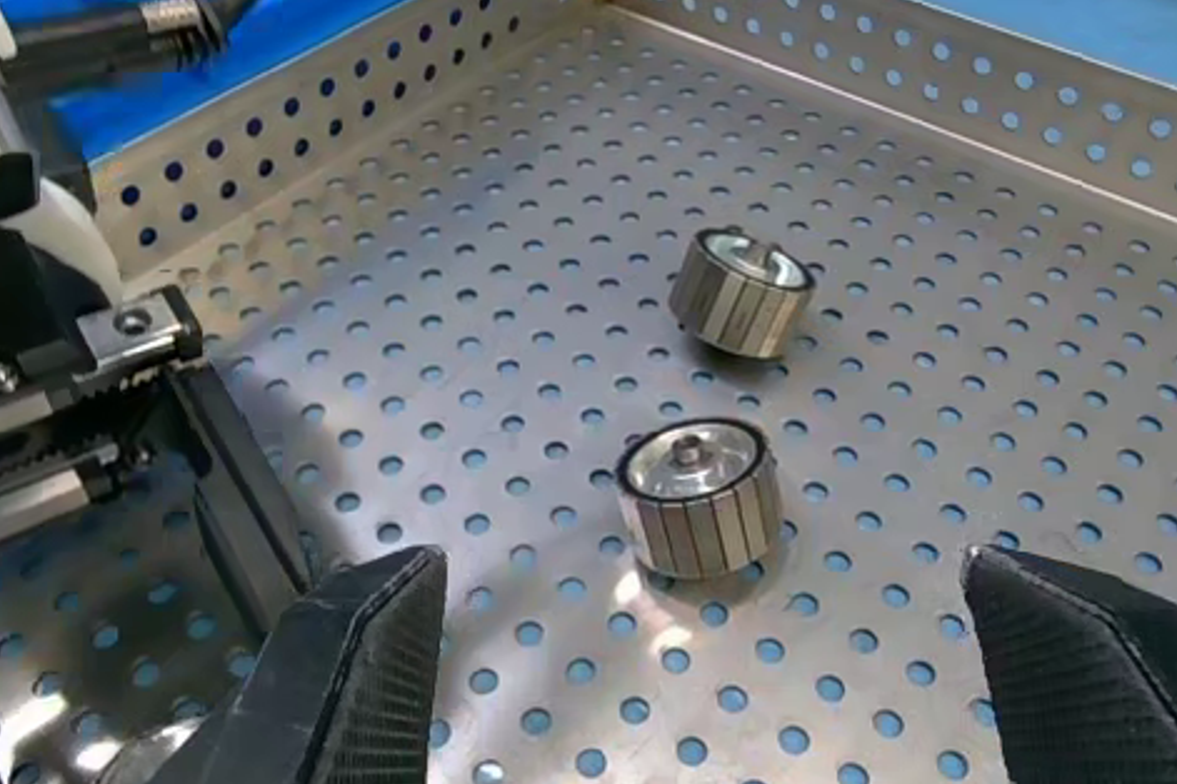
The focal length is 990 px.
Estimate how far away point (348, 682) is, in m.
0.073
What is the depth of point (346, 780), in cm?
7.0
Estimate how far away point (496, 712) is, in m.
0.214
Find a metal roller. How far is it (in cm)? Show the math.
Position in the image: (698, 490)
Edges: (685, 424), (718, 575)
Apparent size = √((718 - 685)² + (575 - 424)²) = 155 px
Real size ≈ 3.5 cm
Depth = focal length × real size / apparent size = 990 × 3.5 / 155 = 22.4 cm
